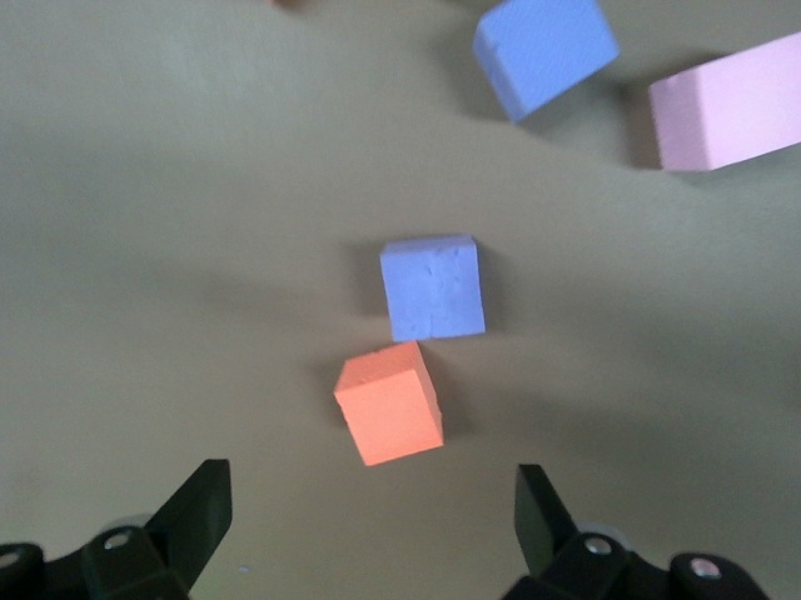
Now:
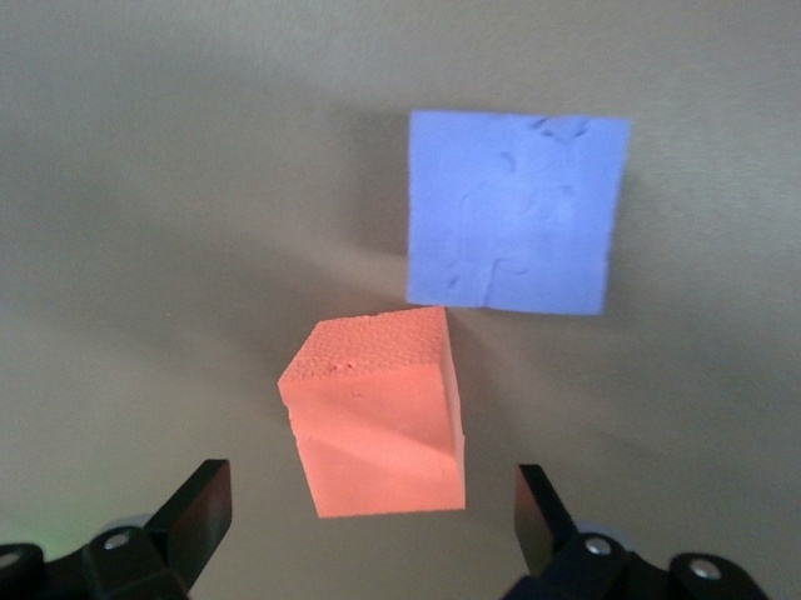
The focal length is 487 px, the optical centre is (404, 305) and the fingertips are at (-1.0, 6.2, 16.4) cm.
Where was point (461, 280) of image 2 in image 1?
[417, 326]
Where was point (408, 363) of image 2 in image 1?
[399, 372]
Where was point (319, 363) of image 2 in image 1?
[353, 380]
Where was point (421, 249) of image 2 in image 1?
[394, 314]
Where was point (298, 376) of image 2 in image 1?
[343, 388]
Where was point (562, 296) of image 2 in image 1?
[466, 326]
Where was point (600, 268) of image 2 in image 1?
[480, 311]
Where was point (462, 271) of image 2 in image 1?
[416, 322]
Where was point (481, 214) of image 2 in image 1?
[420, 294]
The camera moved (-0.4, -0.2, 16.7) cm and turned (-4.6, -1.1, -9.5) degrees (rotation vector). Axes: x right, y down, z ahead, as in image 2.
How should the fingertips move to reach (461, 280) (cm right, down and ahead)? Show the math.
In image 1: (417, 326)
Lens distortion: small
With the camera's turn undone = (417, 326) rotated by (4.6, 1.1, 9.5) degrees = (426, 290)
Disparity in x = 426 - 461 = -35 px
Pixels from centre = 426 - 404 = 22 px
Depth = (focal length · move right - pixels from centre · move ahead) / disparity = (487 · (-0.4) - 22 · 16.7) / (-35) = (-194.8 - 367.4) / (-35) = -562.2 / (-35) = 16.1 cm
Right of the camera = (x - centre x) · depth / focal length = (461 - 404) · 16.1 / 487 = 1.9 cm
Down from the camera = (y - centre y) · depth / focal length = (280 - 305) · 16.1 / 487 = -0.8 cm
Offset = (right, down, depth) - fingertips = (1.9, -0.8, 16.1) - (-1.0, 6.2, 16.4) = (2.9, -7.0, -0.3) cm
Is that point where the fingertips would close? no
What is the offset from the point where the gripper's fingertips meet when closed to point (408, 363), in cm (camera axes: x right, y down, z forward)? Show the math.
In image 1: (399, 372)
Lens distortion: small
With the camera's turn undone = (399, 372) rotated by (4.6, 1.1, 9.5) degrees = (401, 332)
Disparity in y = 332 - 363 = -31 px
Pixels from centre = 332 - 305 = 27 px
Depth = (focal length · move down - pixels from centre · move ahead) / disparity = (487 · (-0.2) - 27 · 16.7) / (-31) = (-97.4 - 450.9) / (-31) = -548.3 / (-31) = 17.7 cm
Right of the camera = (x - centre x) · depth / focal length = (408 - 404) · 17.7 / 487 = 0.1 cm
Down from the camera = (y - centre y) · depth / focal length = (363 - 305) · 17.7 / 487 = 2.1 cm
Offset = (right, down, depth) - fingertips = (0.1, 2.1, 17.7) - (-1.0, 6.2, 16.4) = (1.1, -4.1, 1.3) cm
Is that point where the fingertips would close? no
